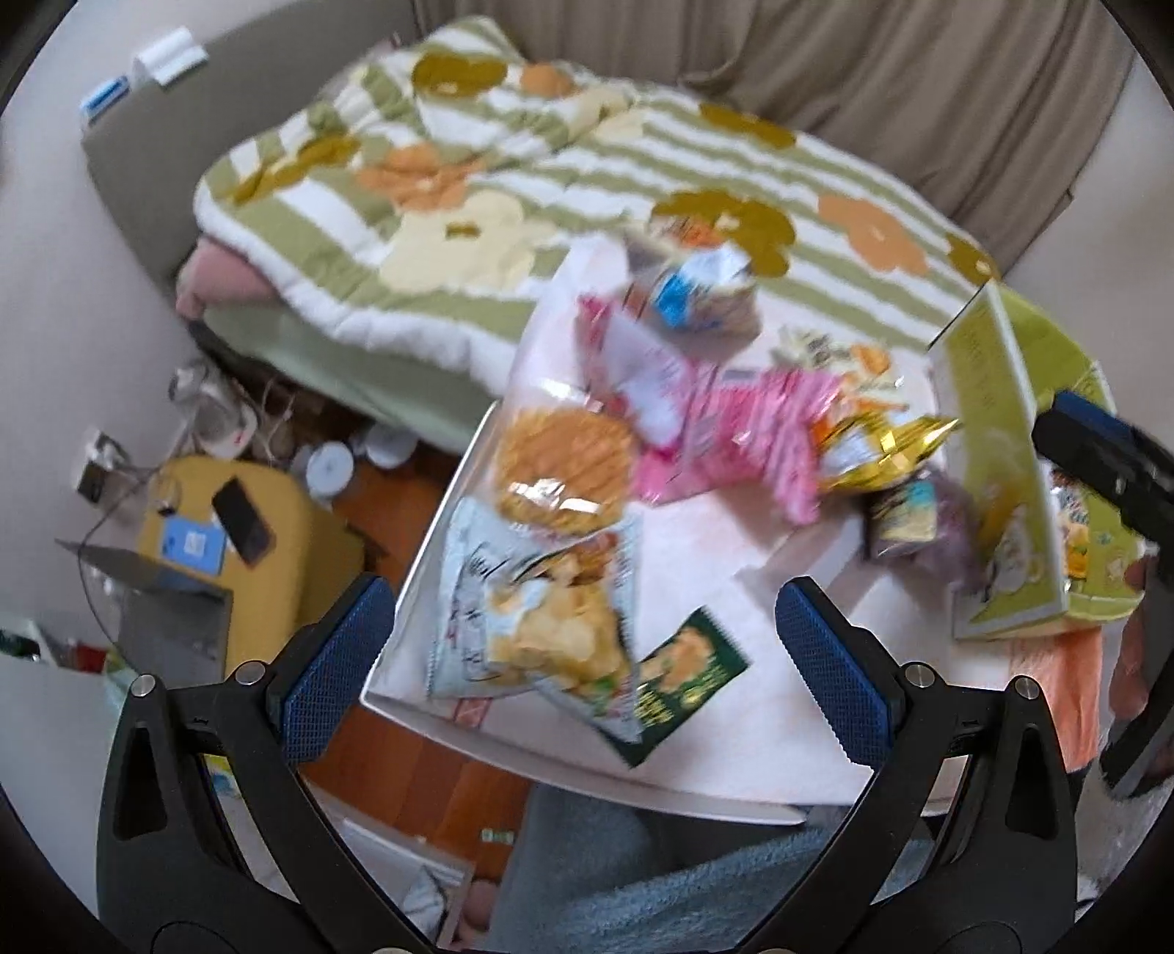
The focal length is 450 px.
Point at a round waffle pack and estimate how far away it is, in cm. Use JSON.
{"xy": [562, 466], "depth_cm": 27.2}
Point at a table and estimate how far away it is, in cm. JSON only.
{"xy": [734, 763], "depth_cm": 22.1}
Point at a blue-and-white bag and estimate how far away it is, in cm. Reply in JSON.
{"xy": [693, 290], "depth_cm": 29.3}
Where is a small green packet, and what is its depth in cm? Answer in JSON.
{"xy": [683, 679], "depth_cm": 24.1}
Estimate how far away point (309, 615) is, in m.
0.58
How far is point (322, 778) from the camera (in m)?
0.70
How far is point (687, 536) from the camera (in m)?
0.28
